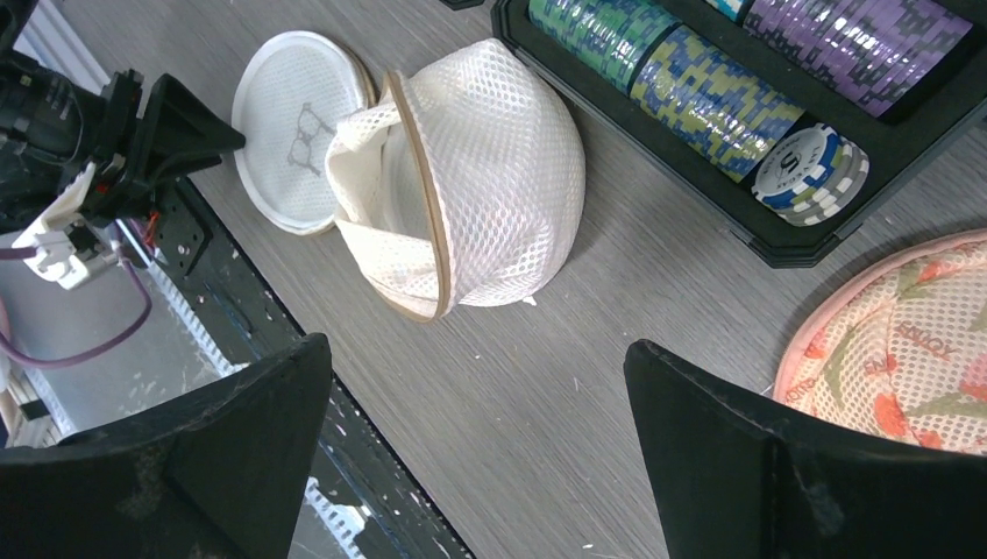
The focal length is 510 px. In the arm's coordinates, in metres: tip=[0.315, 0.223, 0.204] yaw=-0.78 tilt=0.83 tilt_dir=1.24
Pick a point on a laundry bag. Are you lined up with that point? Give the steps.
Laundry bag: pixel (458, 162)
Spot straight below the gripper: (612, 274)
Offset right in the picture ≈ -0.051 m
Offset up in the picture ≈ 0.062 m
Picture right, in the arm's axes = (cos(yaw), sin(yaw)) = (cos(-0.78), sin(-0.78)) = (0.711, -0.703)
Picture up, in the arm's axes = (-sin(yaw), cos(yaw)) = (0.703, 0.711)
Move = offset right · picture right + offset up · picture up = -0.051 · (0.711, -0.703) + 0.062 · (0.703, 0.711) = (0.007, 0.080) m
New position = tip + move = (0.315, 0.223) + (0.007, 0.080) = (0.322, 0.303) m
Distance to move = √(0.007² + 0.080²) = 0.080 m
Lined up (within 0.02 m)? 0.080 ≥ 0.02, so no
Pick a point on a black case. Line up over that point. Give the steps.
Black case: pixel (902, 144)
Spot straight below the gripper: (612, 274)
Offset right in the picture ≈ 0.126 m
Offset up in the picture ≈ 0.066 m
Picture right, in the arm's axes = (cos(yaw), sin(yaw)) = (cos(-0.78), sin(-0.78)) = (0.711, -0.703)
Picture up, in the arm's axes = (-sin(yaw), cos(yaw)) = (0.703, 0.711)
Move = offset right · picture right + offset up · picture up = 0.126 · (0.711, -0.703) + 0.066 · (0.703, 0.711) = (0.136, -0.042) m
New position = tip + move = (0.315, 0.223) + (0.136, -0.042) = (0.451, 0.181) m
Distance to move = √(0.136² + (-0.042)²) = 0.142 m
Already lined up (within 0.02 m)? 0.142 ≥ 0.02, so no
